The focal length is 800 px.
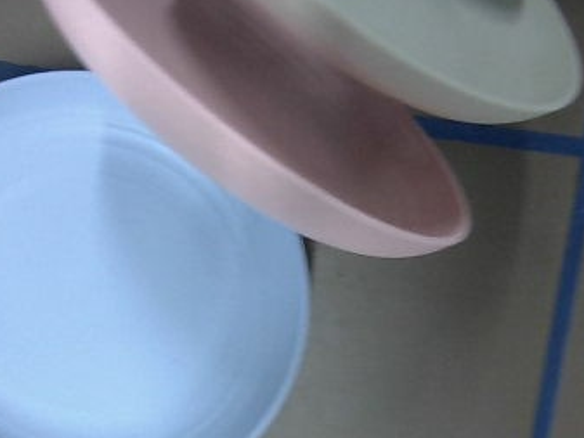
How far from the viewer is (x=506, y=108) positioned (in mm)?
280

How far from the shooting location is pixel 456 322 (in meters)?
0.45

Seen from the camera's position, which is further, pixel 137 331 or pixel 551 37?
pixel 137 331

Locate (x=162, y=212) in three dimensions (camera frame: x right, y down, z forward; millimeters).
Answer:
(-69, -4, 425)

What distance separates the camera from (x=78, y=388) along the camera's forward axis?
43.3cm

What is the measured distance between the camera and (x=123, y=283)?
1.407 ft

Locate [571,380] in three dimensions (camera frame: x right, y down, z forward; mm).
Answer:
(156, 90, 450)

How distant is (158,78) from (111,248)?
21.2cm

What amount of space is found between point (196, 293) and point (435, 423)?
15.5cm

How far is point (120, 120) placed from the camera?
415mm

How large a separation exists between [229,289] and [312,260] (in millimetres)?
48

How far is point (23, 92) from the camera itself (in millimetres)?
397

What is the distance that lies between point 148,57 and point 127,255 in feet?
0.70

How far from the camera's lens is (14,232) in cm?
42.0

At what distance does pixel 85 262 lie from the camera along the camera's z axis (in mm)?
426

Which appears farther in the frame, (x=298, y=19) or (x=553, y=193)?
(x=553, y=193)

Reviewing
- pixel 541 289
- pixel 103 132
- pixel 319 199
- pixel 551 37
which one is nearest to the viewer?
pixel 319 199

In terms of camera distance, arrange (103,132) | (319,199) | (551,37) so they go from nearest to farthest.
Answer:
(319,199) → (551,37) → (103,132)

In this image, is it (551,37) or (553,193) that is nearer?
(551,37)

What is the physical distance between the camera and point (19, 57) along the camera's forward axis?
0.42 meters

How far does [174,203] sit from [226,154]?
195 mm

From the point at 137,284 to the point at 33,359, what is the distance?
0.07 m

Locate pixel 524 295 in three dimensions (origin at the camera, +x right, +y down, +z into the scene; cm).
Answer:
(12.7, 4.2, 44.4)
